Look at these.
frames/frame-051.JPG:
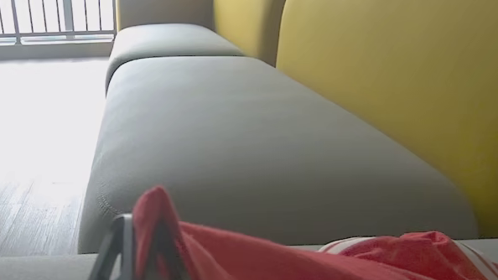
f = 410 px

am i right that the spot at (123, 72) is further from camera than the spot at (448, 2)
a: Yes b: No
a
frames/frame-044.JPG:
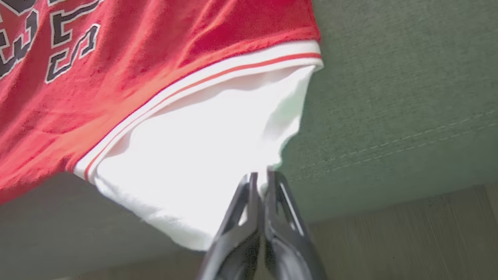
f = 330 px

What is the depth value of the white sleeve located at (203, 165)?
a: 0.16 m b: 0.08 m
a
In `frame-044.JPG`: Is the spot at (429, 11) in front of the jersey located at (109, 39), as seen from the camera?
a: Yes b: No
a
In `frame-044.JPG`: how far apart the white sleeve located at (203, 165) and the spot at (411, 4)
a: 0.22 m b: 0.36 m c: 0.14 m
c
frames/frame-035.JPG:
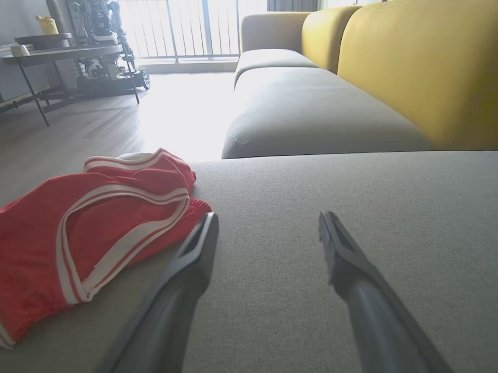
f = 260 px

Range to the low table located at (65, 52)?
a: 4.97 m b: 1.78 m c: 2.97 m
b
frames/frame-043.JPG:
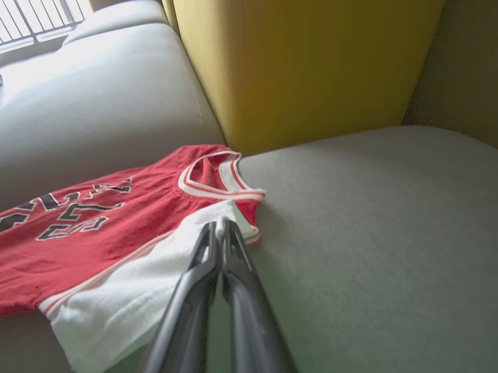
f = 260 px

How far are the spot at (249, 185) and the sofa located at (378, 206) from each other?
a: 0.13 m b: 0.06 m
a
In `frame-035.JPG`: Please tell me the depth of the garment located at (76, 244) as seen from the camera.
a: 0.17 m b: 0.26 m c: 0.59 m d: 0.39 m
b
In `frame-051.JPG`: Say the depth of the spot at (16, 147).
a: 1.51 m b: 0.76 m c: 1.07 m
a
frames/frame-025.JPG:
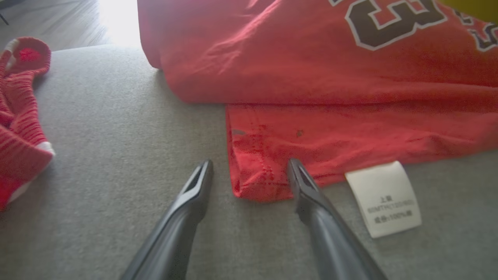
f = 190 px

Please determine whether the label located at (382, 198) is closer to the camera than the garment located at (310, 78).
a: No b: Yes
b
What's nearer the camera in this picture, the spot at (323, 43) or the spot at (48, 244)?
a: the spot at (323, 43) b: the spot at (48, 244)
b
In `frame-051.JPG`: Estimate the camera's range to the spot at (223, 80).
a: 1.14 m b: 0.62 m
a
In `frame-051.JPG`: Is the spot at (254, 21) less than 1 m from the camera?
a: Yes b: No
b
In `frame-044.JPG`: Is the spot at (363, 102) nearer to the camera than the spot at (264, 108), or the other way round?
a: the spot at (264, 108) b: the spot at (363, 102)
a
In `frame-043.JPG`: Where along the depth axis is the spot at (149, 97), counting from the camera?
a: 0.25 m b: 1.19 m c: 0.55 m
c
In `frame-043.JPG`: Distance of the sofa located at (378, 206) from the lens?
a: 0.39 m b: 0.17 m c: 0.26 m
c
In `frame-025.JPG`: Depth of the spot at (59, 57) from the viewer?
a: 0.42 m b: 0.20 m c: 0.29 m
b
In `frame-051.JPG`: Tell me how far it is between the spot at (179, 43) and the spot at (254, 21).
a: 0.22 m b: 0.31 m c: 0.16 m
b
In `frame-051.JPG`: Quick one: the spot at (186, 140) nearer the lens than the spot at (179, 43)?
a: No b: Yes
b
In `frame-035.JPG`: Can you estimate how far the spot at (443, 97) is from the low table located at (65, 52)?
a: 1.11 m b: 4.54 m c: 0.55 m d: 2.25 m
d
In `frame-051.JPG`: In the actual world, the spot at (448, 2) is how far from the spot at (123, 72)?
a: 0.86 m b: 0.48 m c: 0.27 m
a
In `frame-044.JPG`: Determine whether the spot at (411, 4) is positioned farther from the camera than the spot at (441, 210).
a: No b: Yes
a
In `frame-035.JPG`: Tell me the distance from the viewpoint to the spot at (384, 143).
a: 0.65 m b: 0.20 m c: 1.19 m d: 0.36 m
a
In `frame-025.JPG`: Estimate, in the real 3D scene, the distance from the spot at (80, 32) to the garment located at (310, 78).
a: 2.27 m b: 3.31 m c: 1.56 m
c
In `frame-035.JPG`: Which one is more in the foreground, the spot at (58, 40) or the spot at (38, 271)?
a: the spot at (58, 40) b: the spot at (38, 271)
b
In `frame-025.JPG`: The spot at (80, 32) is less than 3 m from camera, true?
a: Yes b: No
a
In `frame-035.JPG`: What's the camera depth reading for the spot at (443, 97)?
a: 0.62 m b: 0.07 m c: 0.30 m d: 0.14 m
a
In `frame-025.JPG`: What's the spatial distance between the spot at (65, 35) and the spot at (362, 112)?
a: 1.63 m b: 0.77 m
a
